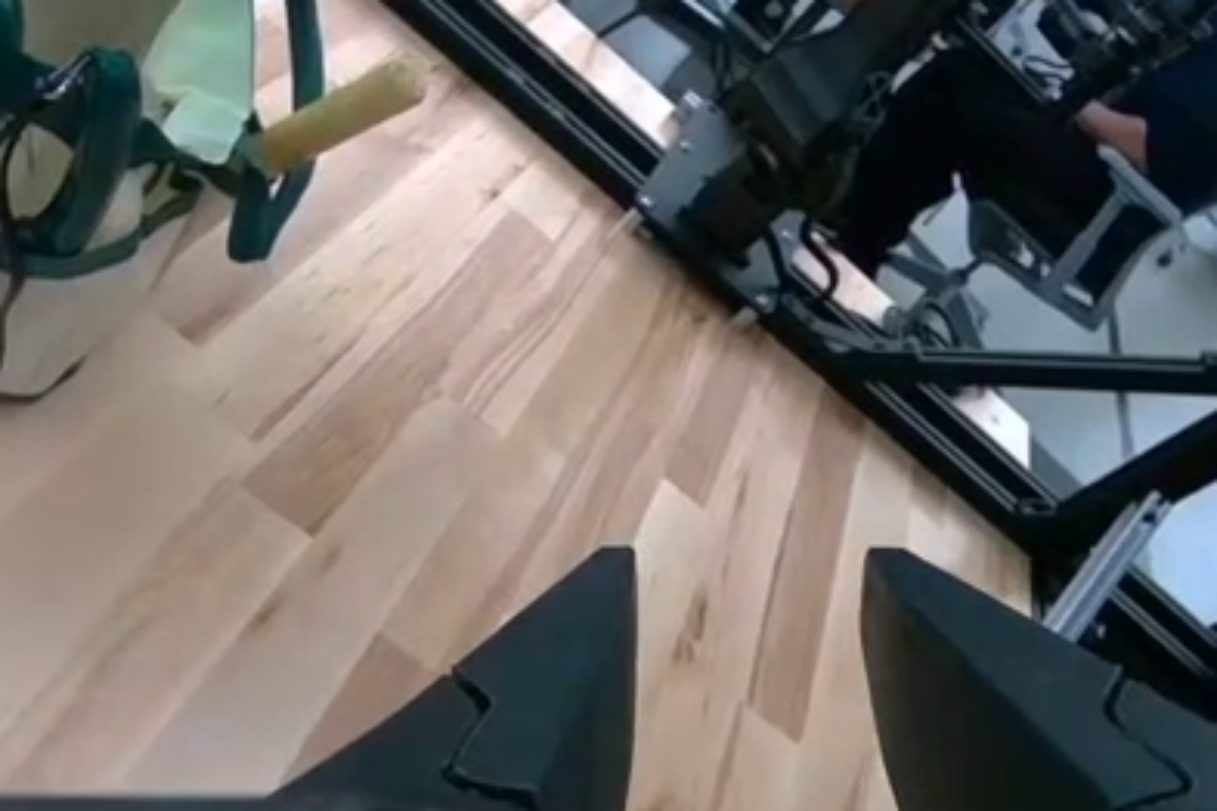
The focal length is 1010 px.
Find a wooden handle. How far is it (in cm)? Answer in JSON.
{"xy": [385, 94], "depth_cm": 34.1}
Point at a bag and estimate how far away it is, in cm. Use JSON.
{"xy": [1, 187], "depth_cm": 28.9}
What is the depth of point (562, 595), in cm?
9.0
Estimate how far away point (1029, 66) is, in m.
1.744
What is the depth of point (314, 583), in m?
0.416
